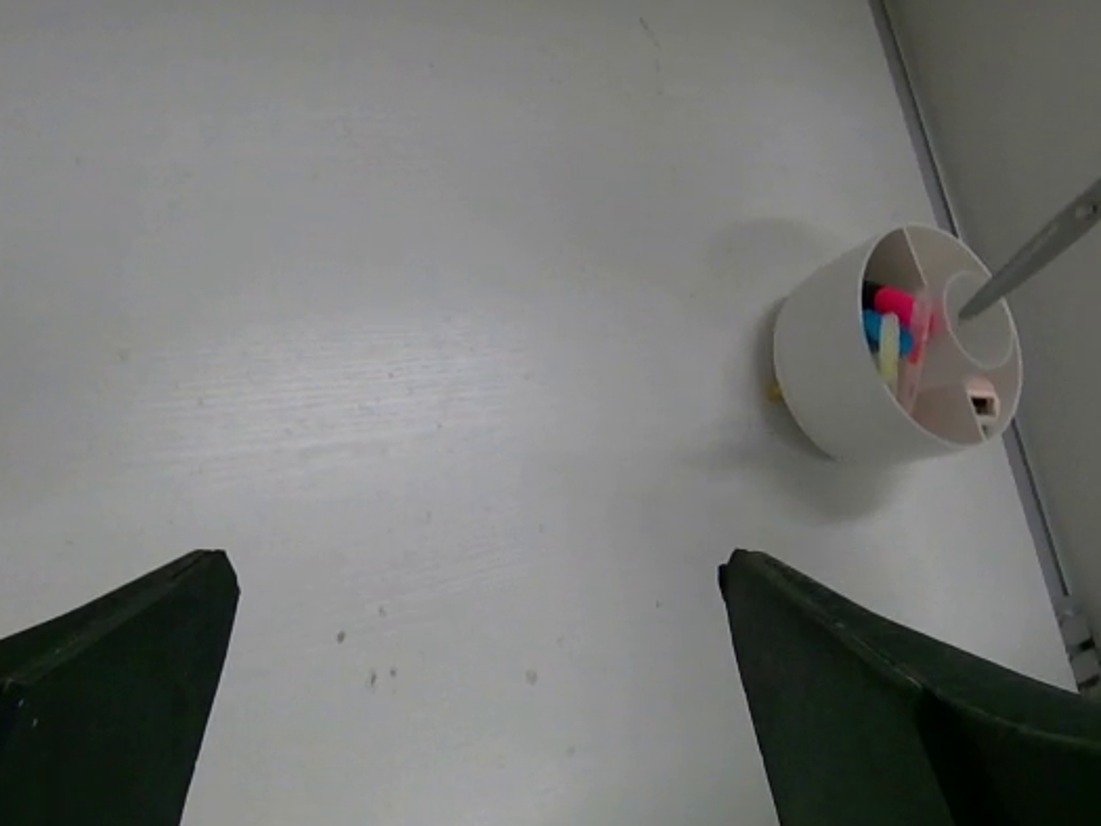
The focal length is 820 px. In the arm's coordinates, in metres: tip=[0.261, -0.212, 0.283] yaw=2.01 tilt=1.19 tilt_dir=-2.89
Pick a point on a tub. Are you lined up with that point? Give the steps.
Tub: pixel (827, 372)
Going straight down, the gripper lands at: (255, 644)
Gap right in the picture ≈ 0.325 m
Gap up in the picture ≈ 0.169 m
Picture right, in the arm's axes = (cos(yaw), sin(yaw)) = (cos(2.01), sin(2.01)) = (-0.425, 0.905)
Picture up, in the arm's axes = (-sin(yaw), cos(yaw)) = (-0.905, -0.425)
Move = gap right × picture right + gap up × picture up = 0.325 × (-0.425, 0.905) + 0.169 × (-0.905, -0.425) = (-0.291, 0.222) m
New position = tip + move = (0.261, -0.212) + (-0.291, 0.222) = (-0.030, 0.010) m
Length of the move = √((-0.291)² + 0.222²) = 0.366 m
Lined up (within 0.02 m)? 0.366 ≥ 0.02, so no
